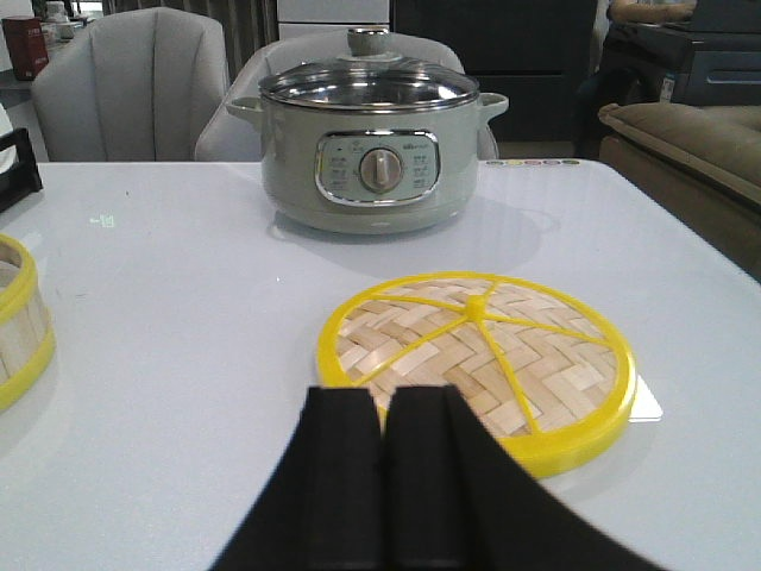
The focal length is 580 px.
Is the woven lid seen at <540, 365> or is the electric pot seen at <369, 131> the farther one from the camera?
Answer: the electric pot
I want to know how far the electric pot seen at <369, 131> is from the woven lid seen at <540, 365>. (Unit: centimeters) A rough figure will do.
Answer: 28 centimeters
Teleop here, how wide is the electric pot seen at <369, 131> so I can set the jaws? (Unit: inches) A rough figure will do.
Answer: 10 inches
